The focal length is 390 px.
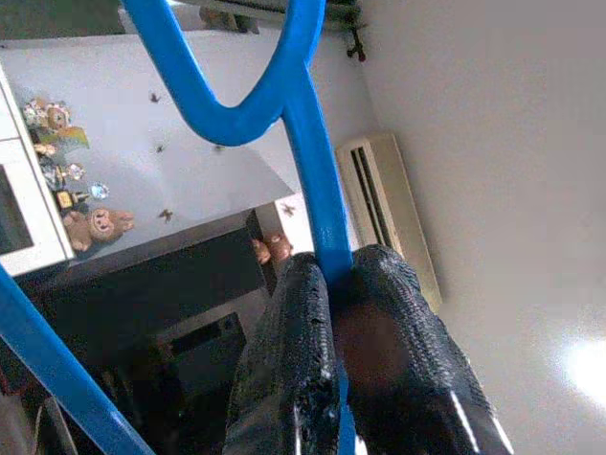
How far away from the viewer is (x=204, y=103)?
7.8 cm

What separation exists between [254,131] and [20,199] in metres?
1.289

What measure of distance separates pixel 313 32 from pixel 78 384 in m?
0.108

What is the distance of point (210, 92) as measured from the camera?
0.078m

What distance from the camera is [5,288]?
0.095 metres

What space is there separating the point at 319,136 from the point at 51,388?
0.099 meters

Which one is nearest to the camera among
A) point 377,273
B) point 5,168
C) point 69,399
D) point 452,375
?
point 452,375

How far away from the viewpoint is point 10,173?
107.9cm

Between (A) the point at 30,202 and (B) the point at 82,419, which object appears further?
(A) the point at 30,202

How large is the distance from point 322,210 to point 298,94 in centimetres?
2.5

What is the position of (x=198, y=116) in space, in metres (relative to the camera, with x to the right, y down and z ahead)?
(-0.022, -0.023, 0.078)

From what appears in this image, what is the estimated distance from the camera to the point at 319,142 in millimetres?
81

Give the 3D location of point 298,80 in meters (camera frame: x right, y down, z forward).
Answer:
(-0.001, -0.031, 0.081)

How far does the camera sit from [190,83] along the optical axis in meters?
0.078

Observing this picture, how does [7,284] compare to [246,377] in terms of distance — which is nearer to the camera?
[246,377]

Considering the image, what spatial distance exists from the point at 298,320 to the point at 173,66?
0.185 feet

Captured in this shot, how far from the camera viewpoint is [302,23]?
8.1 cm

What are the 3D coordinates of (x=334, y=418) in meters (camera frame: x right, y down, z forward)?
(0.005, 0.030, 0.061)

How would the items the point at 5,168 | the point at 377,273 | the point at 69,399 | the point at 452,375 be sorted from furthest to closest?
the point at 5,168 > the point at 69,399 > the point at 377,273 > the point at 452,375

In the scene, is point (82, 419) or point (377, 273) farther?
point (82, 419)

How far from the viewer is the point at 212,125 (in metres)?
0.078

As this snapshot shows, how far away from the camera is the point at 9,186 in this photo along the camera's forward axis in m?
1.090

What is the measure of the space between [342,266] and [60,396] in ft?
0.281
